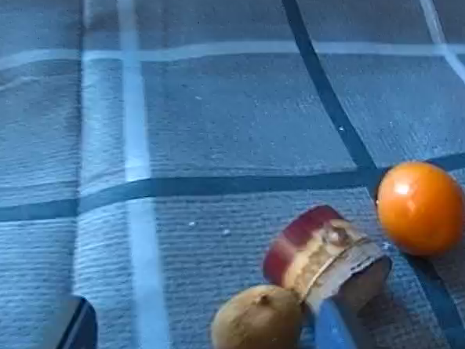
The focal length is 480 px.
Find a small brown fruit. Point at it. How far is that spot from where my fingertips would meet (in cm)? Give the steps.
Where the fingertips would meet: pixel (203, 309), depth ≈ 13.1 cm
Small brown fruit: pixel (256, 329), depth ≈ 13.3 cm
Forward = object depth - fingertip depth = 13.3 - 13.1 = 0.2 cm
Right of the fingertips ≈ 1.5 cm
Down from the fingertips ≈ 0.7 cm
Straight-line distance = sqrt(forward^2 + right^2 + down^2) = sqrt(0.2^2 + 1.5^2 + 0.7^2) = 1.7 cm
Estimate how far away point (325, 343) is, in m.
0.105
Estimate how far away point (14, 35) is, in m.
0.267
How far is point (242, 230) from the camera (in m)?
0.185
